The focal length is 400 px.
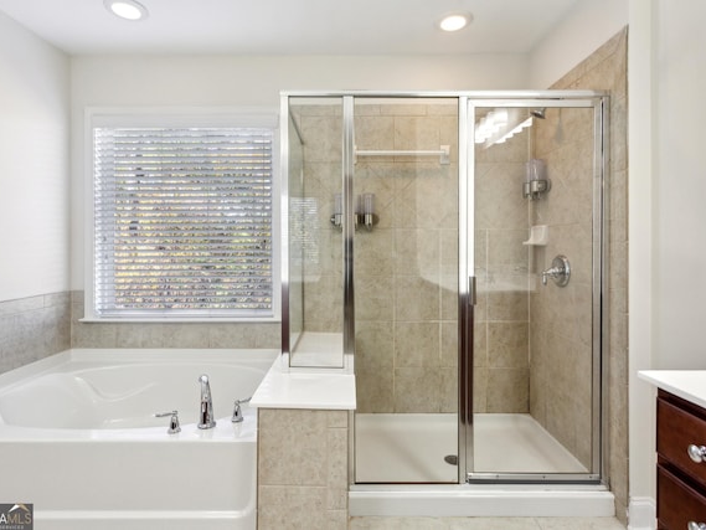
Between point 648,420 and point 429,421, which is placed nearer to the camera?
point 648,420

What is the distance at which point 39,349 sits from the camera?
2261 mm

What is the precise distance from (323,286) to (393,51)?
157 cm

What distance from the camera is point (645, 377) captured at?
1125 mm

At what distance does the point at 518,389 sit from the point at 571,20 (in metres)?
1.93

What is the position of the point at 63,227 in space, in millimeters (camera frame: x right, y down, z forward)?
(-1782, -230, 2445)

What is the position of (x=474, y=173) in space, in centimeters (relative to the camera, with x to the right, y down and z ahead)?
(57, -43, 186)

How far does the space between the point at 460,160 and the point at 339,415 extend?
1.24 meters

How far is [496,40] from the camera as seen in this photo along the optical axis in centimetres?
233

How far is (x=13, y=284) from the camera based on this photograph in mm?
2080

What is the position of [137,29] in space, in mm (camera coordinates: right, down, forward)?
(-1183, -1292, 2176)

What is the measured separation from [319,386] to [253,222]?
125 cm

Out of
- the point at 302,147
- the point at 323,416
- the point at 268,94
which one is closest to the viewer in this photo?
the point at 323,416

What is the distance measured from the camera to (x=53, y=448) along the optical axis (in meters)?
1.50

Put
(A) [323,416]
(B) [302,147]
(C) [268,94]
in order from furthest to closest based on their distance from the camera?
(C) [268,94]
(B) [302,147]
(A) [323,416]

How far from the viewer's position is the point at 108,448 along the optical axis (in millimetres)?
1505

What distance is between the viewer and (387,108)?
6.11 ft

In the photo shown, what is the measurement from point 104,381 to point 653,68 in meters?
3.18

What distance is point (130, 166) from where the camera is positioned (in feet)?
8.21

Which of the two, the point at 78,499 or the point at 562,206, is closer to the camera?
the point at 78,499

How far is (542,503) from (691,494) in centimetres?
97

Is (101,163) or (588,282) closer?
(588,282)

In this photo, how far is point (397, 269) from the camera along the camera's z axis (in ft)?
6.53
